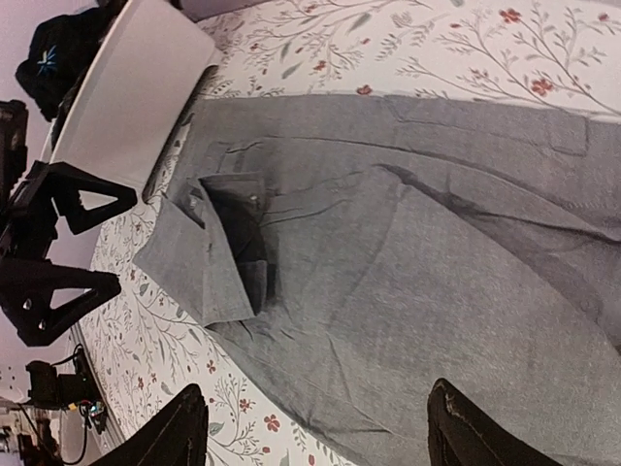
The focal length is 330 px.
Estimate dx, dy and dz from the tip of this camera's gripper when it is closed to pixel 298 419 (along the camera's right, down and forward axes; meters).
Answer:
(-0.012, 0.093, 0.133)

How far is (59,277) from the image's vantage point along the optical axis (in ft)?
0.50

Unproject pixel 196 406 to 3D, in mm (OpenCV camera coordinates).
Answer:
(-35, 52, 86)

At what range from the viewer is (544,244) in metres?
0.15

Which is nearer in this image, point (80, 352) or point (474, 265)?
point (474, 265)

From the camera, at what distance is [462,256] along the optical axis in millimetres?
178

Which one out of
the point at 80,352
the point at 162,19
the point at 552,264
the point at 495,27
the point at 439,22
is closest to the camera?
the point at 552,264

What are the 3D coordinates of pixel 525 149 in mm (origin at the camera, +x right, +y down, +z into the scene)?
(127, -48, 165)

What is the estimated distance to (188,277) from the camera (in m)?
0.34

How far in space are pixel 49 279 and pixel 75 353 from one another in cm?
60.4

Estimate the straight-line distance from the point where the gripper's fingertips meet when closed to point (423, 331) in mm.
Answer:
108

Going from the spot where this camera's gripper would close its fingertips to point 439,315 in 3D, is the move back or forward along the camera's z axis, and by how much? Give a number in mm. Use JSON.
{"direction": "forward", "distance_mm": 84}

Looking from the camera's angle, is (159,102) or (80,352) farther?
(80,352)

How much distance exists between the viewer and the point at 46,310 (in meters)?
0.16

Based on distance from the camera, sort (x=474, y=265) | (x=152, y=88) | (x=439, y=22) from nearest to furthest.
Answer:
(x=474, y=265) < (x=439, y=22) < (x=152, y=88)

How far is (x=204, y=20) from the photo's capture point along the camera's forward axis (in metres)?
0.53

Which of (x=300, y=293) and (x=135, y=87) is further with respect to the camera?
(x=135, y=87)

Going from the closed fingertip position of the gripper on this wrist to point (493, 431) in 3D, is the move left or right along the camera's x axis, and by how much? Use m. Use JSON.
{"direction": "right", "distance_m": 0.040}

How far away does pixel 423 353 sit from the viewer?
176 millimetres

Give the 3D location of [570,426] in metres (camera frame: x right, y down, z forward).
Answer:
(0.137, 0.104, 0.117)

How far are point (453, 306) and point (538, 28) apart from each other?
0.22 meters

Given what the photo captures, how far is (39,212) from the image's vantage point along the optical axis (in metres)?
0.19

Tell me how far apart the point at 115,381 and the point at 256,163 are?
1.425ft

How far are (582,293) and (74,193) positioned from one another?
0.36 meters

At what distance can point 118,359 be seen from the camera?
44.4 cm

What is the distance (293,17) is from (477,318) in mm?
385

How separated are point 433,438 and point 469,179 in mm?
149
